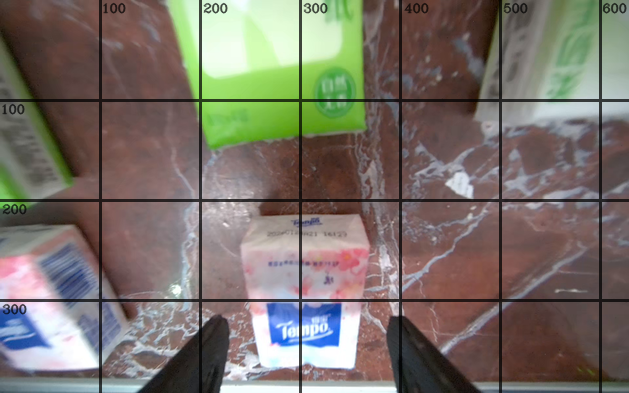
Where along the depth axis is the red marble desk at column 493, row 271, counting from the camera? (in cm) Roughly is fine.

about 13cm

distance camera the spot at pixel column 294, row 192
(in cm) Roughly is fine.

about 11cm

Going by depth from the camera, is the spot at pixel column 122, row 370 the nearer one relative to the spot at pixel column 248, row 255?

no

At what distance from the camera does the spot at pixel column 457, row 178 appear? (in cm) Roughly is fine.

about 10cm

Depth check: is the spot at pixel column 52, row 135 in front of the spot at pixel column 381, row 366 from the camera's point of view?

yes

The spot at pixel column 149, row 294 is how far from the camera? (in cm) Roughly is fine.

about 14cm

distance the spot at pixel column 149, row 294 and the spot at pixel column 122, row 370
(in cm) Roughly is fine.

about 9cm

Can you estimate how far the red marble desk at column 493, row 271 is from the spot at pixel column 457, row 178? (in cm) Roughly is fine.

about 6cm

